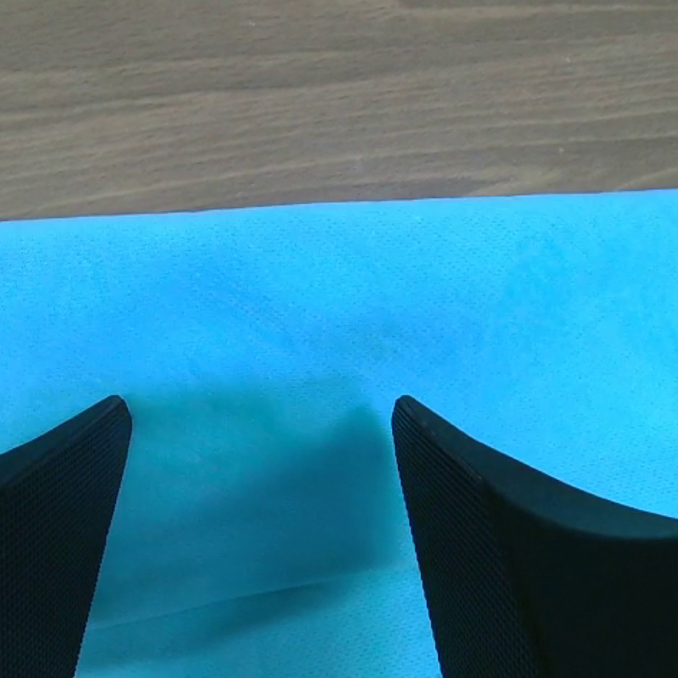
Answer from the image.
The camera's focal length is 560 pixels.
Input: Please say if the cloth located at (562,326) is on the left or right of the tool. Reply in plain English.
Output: To line up with the cloth located at (562,326), the gripper must shift right.
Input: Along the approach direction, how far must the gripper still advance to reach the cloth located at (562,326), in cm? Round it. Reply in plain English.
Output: The along-axis distance from the fingertips to the cloth located at (562,326) works out to 3 centimetres.
